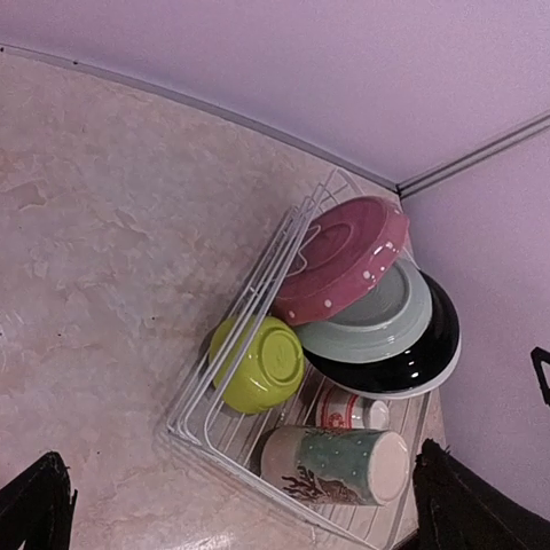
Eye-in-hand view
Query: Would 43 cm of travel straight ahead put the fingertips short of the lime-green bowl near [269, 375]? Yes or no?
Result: No.
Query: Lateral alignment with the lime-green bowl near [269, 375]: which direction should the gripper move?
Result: right
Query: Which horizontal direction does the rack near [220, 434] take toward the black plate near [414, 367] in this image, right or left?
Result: right
